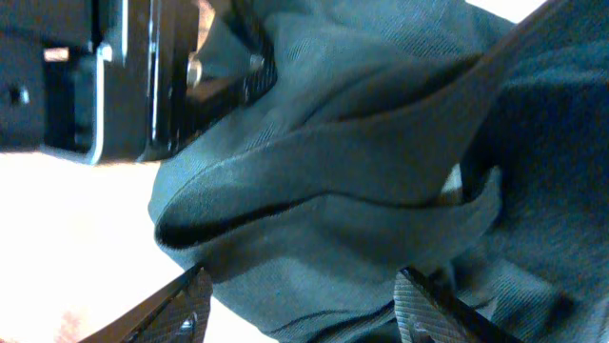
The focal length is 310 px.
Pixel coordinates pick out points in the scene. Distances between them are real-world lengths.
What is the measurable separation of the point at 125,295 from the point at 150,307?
0.759 ft

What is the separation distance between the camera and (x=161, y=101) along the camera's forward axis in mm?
65

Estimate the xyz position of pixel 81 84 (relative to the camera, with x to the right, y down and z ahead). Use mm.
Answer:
(-43, -17, 60)

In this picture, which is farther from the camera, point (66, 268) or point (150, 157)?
point (66, 268)

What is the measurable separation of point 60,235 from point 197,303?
0.837ft

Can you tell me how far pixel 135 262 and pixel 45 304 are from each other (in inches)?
5.43

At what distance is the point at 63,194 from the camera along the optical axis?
10.05 inches

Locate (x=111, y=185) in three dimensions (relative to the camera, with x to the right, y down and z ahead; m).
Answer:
(-0.145, 0.012, 0.234)

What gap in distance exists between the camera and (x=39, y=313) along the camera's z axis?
0.983 ft

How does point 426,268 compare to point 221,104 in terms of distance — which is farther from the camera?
point 426,268

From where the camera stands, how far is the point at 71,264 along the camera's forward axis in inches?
10.59

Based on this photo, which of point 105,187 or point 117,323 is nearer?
point 117,323

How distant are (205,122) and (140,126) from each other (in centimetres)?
2.1

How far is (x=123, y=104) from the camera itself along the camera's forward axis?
0.060 metres

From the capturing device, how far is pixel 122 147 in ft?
0.206

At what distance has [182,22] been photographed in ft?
0.216

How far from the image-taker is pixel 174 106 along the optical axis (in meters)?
0.069
